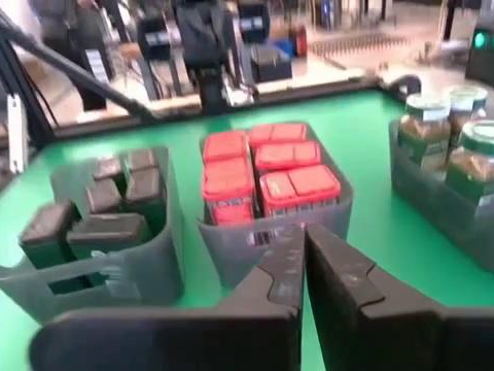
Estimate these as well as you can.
the green-lidded jar seen at (424, 128) measured length (centimetres):
8.6
